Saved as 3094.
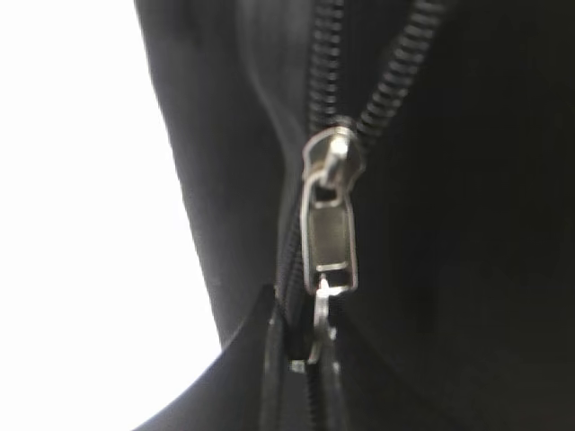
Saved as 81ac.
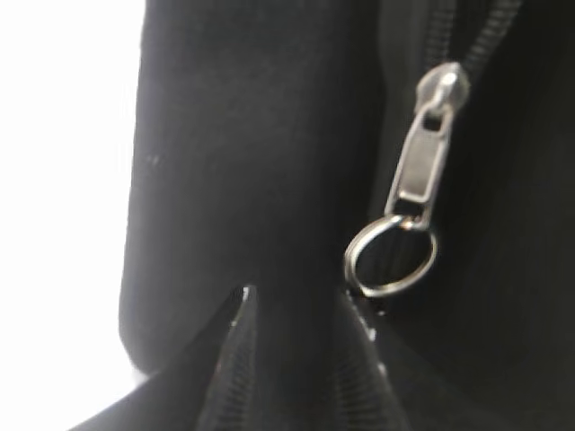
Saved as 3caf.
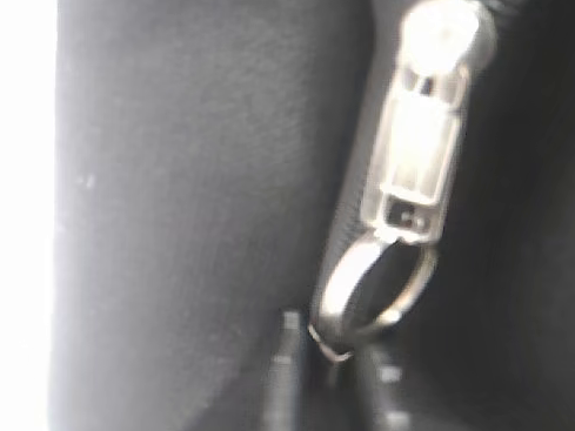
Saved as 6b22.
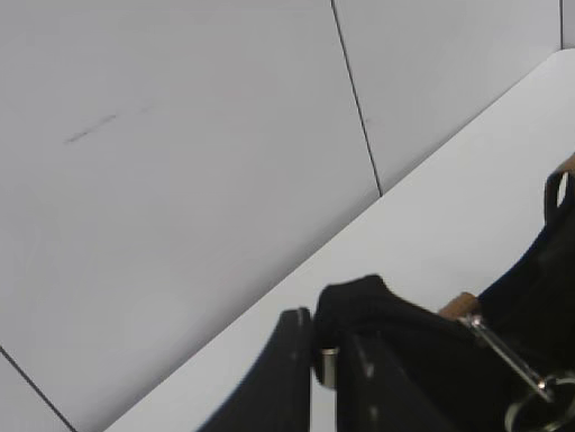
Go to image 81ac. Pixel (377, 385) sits 7.5 centimeters from the camera.
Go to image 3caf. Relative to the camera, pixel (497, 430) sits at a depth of 7.5 centimeters.
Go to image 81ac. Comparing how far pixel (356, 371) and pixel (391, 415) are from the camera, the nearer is pixel (391, 415).
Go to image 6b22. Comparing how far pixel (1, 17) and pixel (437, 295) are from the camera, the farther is pixel (437, 295).
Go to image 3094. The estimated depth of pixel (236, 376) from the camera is 7.6 centimeters.
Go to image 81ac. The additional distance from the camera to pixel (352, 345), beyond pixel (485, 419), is 3.2 centimeters.
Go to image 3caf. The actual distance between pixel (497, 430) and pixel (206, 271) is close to 6.3 centimeters.
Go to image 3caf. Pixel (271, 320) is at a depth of 11.3 centimeters.
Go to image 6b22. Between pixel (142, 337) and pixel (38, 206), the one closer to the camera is pixel (38, 206).
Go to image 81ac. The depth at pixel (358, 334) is 9.1 centimeters.
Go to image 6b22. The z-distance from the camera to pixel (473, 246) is 54.6 centimeters.
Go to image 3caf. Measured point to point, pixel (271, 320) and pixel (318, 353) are 1.2 centimeters apart.
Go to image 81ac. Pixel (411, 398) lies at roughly 7.0 centimeters from the camera.
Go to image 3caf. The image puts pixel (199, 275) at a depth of 11.9 centimeters.
